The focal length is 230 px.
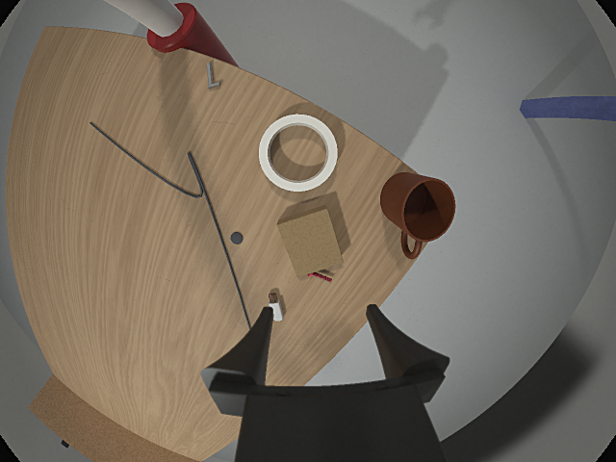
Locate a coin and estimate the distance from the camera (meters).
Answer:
(236,238), 0.328 meters

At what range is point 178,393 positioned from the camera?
476mm

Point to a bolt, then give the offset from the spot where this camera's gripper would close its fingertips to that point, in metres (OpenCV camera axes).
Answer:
(320,276), offset (0.011, 0.024, 0.221)

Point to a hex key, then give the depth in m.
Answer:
(210, 77), 0.247 m

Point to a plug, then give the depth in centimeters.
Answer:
[276,306], 35.7 centimeters

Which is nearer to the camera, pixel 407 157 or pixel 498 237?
pixel 407 157

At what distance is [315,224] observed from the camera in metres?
0.302

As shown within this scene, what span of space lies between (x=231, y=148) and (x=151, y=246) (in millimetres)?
218

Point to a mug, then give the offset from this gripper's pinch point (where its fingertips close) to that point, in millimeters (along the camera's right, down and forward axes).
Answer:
(420, 209), offset (164, -79, 197)

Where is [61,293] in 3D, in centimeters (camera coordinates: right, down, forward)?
(-70.6, 17.7, 36.3)

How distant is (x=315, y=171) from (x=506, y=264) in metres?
1.700

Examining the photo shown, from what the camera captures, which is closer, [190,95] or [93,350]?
[190,95]

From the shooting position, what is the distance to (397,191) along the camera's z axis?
265mm

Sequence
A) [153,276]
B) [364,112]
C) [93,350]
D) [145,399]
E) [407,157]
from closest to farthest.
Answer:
[153,276]
[93,350]
[145,399]
[364,112]
[407,157]

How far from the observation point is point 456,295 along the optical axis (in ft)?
4.070

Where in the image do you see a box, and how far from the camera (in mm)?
[310,241], 310 mm

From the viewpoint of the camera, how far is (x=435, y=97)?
34.05 inches

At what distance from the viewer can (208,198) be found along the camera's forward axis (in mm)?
307

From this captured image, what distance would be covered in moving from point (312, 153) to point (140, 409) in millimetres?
1111

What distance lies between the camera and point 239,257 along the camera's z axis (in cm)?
34.0

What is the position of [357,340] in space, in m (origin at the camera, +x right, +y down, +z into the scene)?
(0.310, 0.684, 1.305)

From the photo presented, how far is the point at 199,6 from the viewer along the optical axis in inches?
25.86

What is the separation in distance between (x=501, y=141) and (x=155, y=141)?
1557mm
